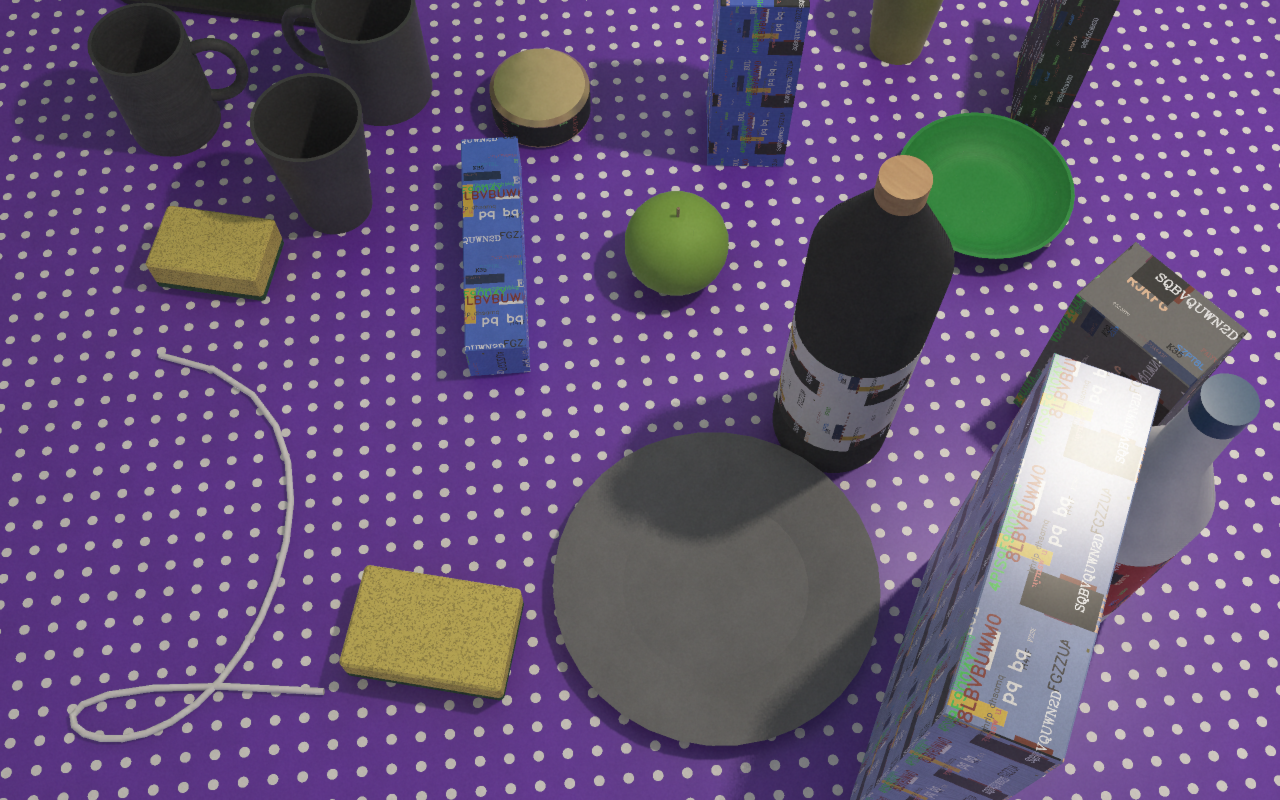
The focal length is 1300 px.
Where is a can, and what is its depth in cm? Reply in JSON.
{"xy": [540, 97], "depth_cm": 108.9}
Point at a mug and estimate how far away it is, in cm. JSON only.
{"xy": [168, 91], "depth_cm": 103.9}
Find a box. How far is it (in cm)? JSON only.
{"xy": [1014, 598], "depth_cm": 60.5}
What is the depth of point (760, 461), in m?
0.966
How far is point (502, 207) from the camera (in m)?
1.032
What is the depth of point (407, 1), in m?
1.075
